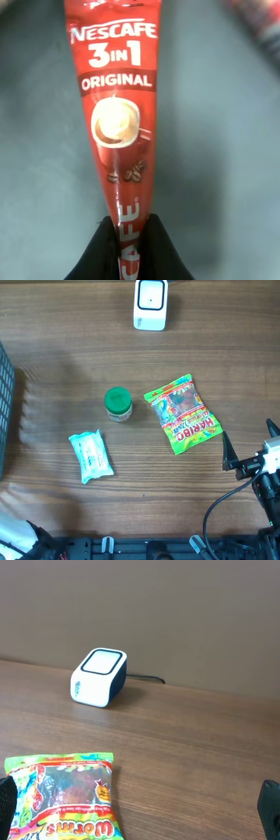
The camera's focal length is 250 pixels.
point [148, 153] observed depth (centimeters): 8.4
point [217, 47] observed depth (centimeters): 10.7
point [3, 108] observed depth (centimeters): 10.0
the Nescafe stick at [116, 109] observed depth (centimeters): 8.1
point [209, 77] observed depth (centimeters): 10.8
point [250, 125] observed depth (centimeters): 11.2
